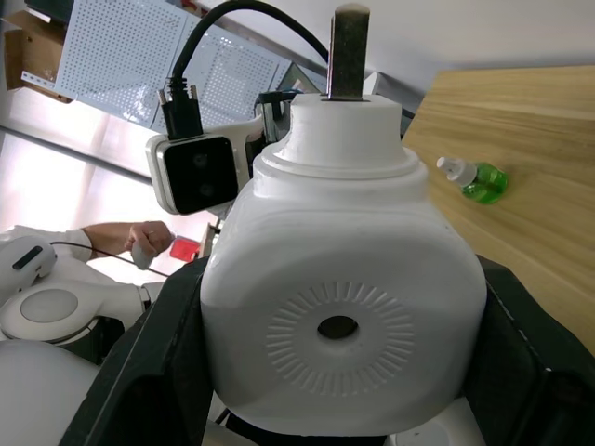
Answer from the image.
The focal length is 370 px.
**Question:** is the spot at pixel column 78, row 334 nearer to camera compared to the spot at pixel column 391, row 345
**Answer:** no

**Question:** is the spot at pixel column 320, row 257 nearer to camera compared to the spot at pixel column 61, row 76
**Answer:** yes

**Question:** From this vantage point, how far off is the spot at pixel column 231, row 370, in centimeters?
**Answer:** 7.4 centimeters

